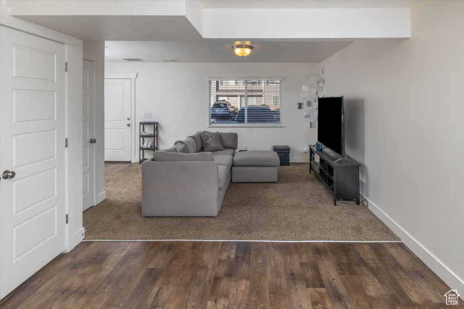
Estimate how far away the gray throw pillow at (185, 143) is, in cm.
513.7
